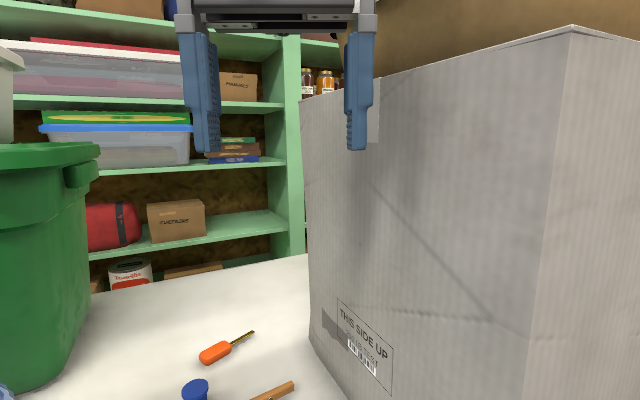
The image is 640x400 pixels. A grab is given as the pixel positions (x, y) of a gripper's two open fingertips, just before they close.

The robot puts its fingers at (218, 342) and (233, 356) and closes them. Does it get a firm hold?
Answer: Yes

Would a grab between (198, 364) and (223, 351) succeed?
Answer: No

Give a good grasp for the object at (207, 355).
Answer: [[195, 365], [248, 343]]

